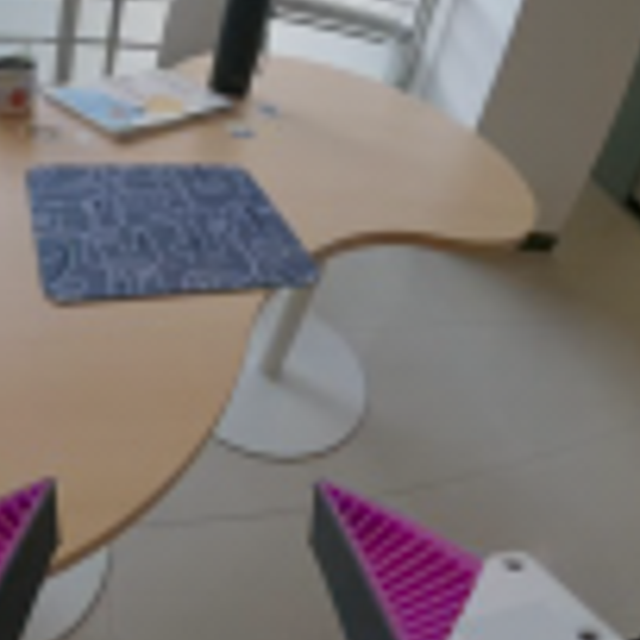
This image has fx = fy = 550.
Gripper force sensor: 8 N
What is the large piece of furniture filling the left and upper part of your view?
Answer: A wooden table
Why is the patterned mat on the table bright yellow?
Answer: The patterned mat isn't yellow; it's dark blue with lighter lines.
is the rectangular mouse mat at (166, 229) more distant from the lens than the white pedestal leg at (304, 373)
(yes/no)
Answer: no
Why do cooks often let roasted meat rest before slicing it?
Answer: Resting helps the meat hold on to its juices when it is cut.
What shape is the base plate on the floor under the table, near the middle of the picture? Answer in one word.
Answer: Round
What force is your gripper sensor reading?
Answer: 8 N
